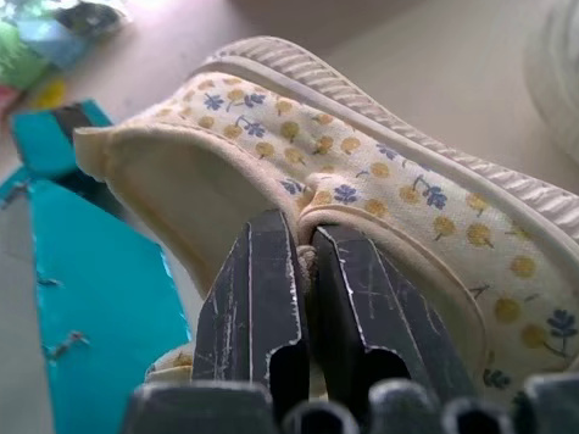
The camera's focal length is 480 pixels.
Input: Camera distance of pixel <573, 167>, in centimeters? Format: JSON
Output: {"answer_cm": 18.6}
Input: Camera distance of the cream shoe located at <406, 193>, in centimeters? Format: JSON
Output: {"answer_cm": 11.3}
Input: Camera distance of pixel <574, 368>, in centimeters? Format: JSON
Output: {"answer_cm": 10.1}
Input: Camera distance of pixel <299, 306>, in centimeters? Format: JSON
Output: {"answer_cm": 6.9}
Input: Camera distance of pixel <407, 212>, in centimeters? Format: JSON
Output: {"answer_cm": 10.9}
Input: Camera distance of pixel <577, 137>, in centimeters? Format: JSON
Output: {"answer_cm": 16.3}
